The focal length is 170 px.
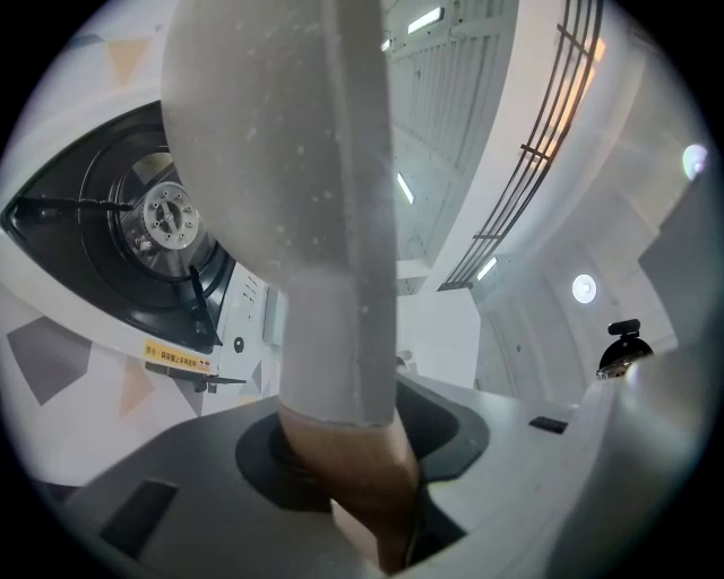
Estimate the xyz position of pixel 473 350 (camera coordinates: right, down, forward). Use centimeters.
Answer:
(235.1, 128.1, 312.5)

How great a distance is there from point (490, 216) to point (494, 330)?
3.42 metres

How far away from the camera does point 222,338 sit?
17.7cm

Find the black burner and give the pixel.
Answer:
(123, 238)

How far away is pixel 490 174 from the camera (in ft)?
4.67

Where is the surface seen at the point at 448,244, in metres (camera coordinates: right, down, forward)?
(1.333, -0.693, 2.426)

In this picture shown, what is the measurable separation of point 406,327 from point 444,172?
2.91 meters

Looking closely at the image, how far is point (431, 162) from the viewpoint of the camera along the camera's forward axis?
8.345 feet

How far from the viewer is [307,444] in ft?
0.19

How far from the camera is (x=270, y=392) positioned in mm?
379

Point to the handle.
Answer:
(355, 476)

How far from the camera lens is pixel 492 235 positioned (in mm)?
2543

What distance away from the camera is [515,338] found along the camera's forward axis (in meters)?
3.48

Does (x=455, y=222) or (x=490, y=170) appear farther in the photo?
(x=455, y=222)

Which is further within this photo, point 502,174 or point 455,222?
point 455,222

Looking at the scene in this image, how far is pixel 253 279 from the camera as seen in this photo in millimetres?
273

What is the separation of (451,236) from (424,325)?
1.86m

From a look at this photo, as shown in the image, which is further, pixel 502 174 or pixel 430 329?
pixel 430 329

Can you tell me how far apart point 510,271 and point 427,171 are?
10.267 ft
